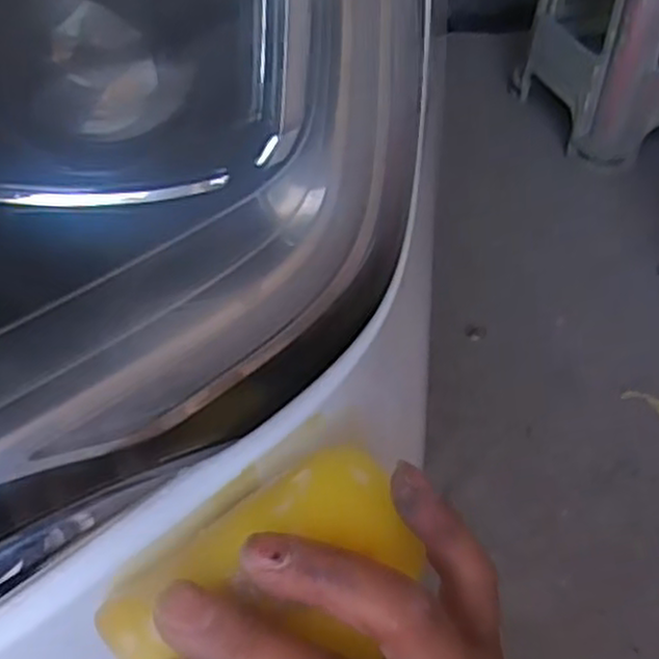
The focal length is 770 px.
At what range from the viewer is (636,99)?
1.514 meters

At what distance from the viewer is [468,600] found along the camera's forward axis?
22.4cm

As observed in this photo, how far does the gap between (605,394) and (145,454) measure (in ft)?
3.352

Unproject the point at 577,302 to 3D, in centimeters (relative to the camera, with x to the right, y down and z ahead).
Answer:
(40.9, -3.6, 127.0)

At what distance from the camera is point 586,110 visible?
157.1cm

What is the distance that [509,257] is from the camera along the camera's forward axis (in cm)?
133.3

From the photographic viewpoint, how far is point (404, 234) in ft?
0.963

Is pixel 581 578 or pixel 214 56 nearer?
pixel 214 56

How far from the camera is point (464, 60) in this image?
182.7cm

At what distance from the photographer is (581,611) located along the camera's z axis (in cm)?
83.5

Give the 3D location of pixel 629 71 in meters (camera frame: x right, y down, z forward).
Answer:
(0.552, -0.459, 1.483)

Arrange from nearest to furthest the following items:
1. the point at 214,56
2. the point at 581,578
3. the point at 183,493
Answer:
the point at 183,493 → the point at 214,56 → the point at 581,578

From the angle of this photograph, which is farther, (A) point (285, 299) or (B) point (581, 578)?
(B) point (581, 578)

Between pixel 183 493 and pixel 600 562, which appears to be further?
pixel 600 562

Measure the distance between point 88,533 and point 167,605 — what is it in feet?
0.114

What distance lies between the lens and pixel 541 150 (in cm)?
159.1

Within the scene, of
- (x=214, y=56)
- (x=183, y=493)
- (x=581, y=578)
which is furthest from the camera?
(x=581, y=578)

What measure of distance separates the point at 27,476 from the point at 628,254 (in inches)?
52.17

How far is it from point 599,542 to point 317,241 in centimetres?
77.9

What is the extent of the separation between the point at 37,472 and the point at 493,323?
3.536ft

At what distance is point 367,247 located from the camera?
0.274 m

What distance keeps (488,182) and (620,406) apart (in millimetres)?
530

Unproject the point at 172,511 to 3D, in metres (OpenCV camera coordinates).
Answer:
(-0.048, 0.057, 0.230)
